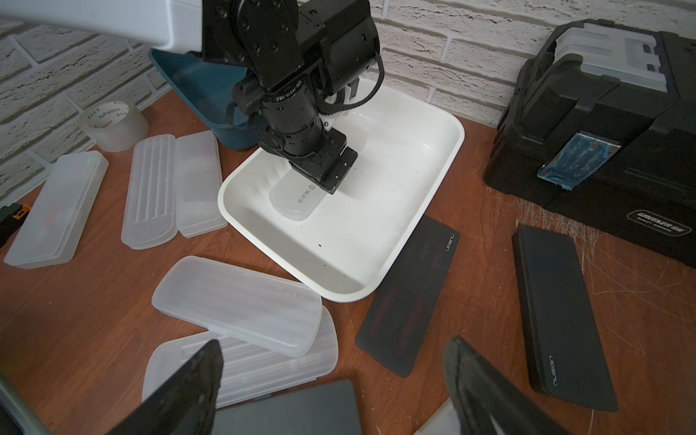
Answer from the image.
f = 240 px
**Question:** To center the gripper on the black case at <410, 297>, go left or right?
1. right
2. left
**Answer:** 1

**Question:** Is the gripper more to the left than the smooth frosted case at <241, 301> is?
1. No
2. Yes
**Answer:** 1

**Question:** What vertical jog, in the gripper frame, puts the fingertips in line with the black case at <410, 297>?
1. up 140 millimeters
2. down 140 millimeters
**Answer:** 2

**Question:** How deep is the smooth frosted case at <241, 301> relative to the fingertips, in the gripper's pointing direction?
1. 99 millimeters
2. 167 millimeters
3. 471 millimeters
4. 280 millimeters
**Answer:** 2

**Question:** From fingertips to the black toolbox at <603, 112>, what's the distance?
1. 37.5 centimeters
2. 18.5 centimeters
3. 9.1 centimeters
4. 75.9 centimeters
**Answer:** 1

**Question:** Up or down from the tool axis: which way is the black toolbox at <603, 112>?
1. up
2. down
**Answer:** 1

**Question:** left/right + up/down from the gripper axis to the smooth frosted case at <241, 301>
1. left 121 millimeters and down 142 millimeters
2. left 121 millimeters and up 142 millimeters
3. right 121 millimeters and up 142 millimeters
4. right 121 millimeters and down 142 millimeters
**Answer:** 1

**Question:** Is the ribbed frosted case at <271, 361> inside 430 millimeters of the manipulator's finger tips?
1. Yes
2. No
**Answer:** 1

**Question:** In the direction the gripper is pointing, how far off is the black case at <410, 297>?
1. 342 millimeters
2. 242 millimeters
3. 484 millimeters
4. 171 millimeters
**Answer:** 4

